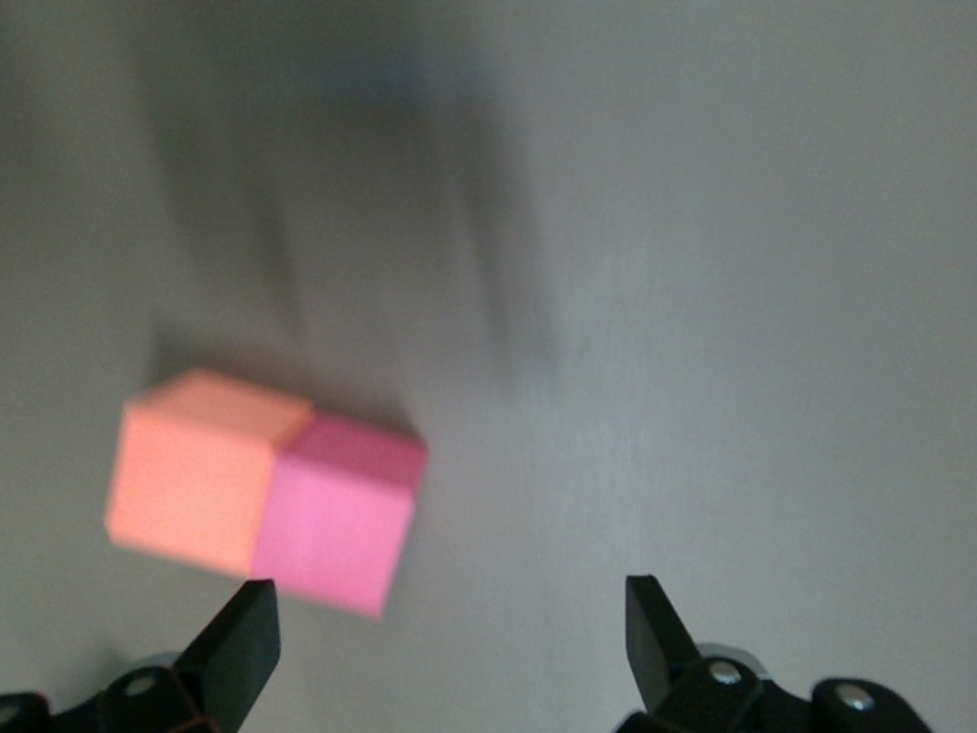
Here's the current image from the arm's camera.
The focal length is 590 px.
**Question:** As seen from the camera, a string stretched from the gripper to the purple block near <347, 477> would run in which direction, left or right?
**Answer:** left

**Question:** To centre the orange block near <202, 439> in the photo, should the camera be panned right or left?
**Answer:** left

**Question:** From the camera's perspective, if the gripper moves sideways to knock the orange block near <202, 439> aside, is the gripper side closest to the orange block near <202, 439> its left or right?
**Answer:** left

**Question:** Is 'go right' good advice for getting the gripper to the purple block near <347, 477>, judging by the camera view?
**Answer:** no

